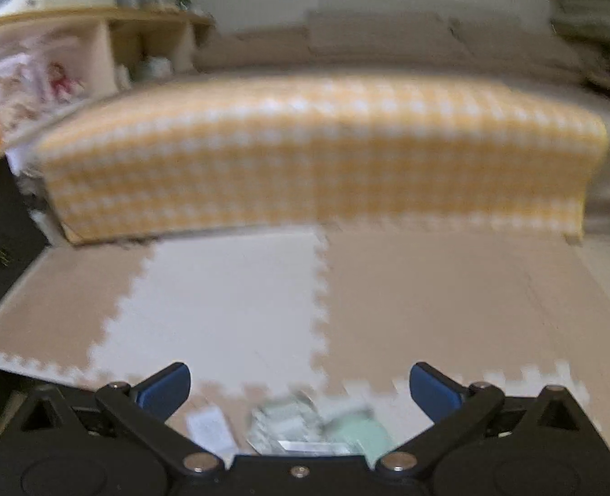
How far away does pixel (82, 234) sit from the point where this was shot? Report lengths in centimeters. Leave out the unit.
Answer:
56.4
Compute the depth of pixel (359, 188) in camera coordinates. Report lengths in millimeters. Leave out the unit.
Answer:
481
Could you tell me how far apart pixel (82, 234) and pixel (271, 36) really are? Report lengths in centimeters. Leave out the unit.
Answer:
129.6
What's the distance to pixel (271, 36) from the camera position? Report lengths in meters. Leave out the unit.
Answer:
1.373
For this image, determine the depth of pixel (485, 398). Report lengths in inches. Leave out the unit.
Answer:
2.9
